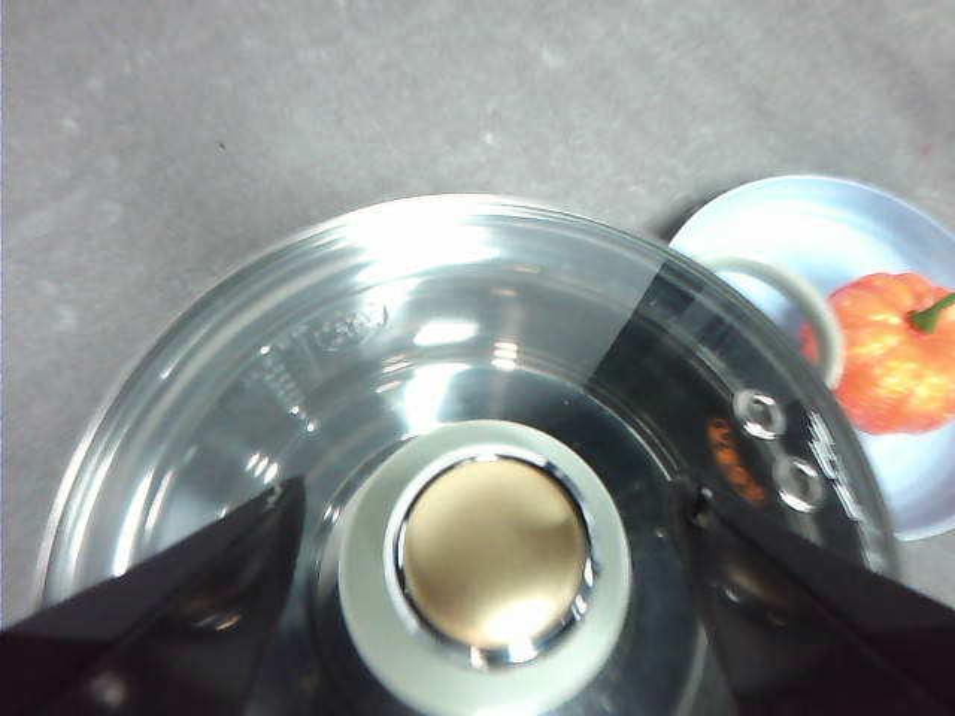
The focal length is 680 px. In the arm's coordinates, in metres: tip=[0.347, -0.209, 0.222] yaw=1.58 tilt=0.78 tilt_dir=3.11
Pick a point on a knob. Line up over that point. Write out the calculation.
Knob: pixel (493, 560)
Where the gripper would land: (486, 507)
Gap right in the image ≈ 0.001 m
Gap up in the image ≈ -0.010 m
Image right, in the arm's axes = (cos(yaw), sin(yaw)) = (cos(1.58), sin(1.58)) = (-0.009, 1.000)
Image up, in the arm's axes = (-sin(yaw), cos(yaw)) = (-1.000, -0.009)
Move = gap right × image right + gap up × image up = 0.001 × (-0.009, 1.000) + (-0.010) × (-1.000, -0.009) = (0.010, 0.001) m
Goal = tip + move = (0.347, -0.209) + (0.010, 0.001) = (0.357, -0.208) m
Distance to move = √(0.010² + 0.001²) = 0.010 m
Already lined up (within 0.02 m)? 0.010 < 0.02, so yes
